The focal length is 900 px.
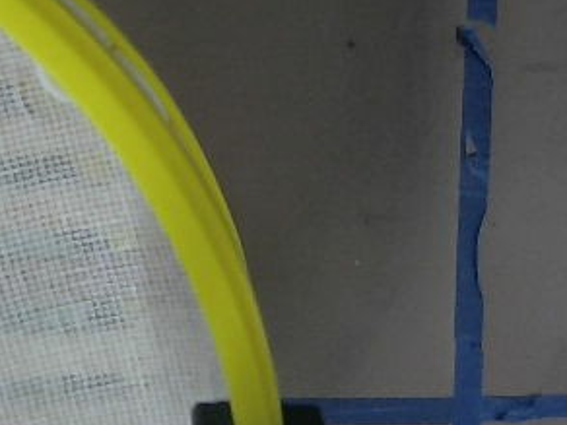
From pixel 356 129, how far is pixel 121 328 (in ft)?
0.511

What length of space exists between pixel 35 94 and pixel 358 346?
19.2 centimetres

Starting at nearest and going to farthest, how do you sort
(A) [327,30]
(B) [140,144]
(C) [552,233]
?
(B) [140,144]
(A) [327,30]
(C) [552,233]

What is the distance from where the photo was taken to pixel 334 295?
0.314 meters

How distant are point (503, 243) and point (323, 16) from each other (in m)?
0.099

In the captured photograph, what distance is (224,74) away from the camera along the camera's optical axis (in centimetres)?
29.2

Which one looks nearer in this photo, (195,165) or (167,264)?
(195,165)

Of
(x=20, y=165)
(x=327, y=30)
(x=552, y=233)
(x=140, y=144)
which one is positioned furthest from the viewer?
(x=552, y=233)

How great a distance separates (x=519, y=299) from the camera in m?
0.323

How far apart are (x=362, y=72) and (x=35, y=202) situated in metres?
0.163

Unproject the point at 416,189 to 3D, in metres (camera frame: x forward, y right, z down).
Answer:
(0.310, 0.044, -0.008)

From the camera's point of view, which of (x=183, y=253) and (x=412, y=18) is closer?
(x=183, y=253)

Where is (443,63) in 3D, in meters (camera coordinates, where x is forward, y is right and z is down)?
(0.302, 0.053, -0.049)

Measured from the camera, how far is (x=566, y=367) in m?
0.331

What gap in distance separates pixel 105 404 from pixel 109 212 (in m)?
0.037

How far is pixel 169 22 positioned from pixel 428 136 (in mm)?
94

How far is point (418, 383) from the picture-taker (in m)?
0.324

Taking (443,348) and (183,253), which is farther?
(443,348)

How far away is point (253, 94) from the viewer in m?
0.295

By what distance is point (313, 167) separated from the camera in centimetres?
30.3

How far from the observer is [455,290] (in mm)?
319

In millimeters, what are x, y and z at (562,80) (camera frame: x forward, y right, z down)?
(309, 92, -44)

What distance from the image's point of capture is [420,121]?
1.000ft
